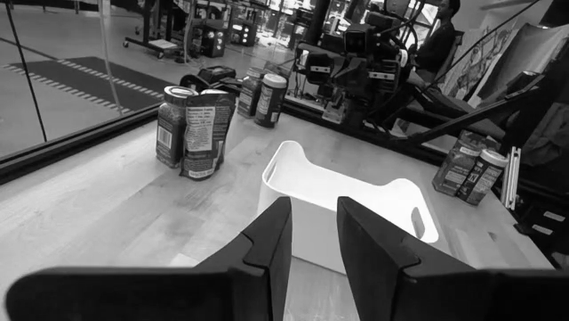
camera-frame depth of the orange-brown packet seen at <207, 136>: 15.3 inches
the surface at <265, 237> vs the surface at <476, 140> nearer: the surface at <265, 237>
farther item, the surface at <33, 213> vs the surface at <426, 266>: the surface at <33, 213>
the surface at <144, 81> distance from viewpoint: 118.7 inches
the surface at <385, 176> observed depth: 23.1 inches
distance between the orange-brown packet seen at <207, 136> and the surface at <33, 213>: 7.8 inches
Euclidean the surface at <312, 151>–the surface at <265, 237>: 20.7 inches
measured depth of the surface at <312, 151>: 23.3 inches
